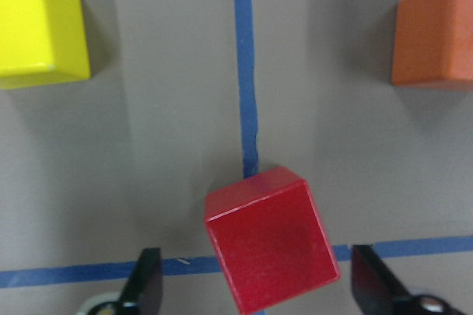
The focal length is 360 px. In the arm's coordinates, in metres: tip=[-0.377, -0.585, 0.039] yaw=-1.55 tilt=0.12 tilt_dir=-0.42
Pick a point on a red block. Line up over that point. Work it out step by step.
Red block: at (275, 253)
Where the gripper would land: (254, 259)
Offset right in the picture ≈ 0.009 m
Offset up in the picture ≈ 0.002 m
Picture right, in the arm's axes = (cos(yaw), sin(yaw)) = (cos(-1.55), sin(-1.55)) = (0.021, -1.000)
Picture up, in the arm's axes = (-sin(yaw), cos(yaw)) = (1.000, 0.021)
Move = offset right × picture right + offset up × picture up = 0.009 × (0.021, -1.000) + 0.002 × (1.000, 0.021) = (0.002, -0.009) m
Goal = tip + move = (-0.377, -0.585) + (0.002, -0.009) = (-0.375, -0.594) m
Distance to move = √(0.002² + (-0.009)²) = 0.009 m
Lined up before the move (within 0.02 m)? 0.009 < 0.02, so yes
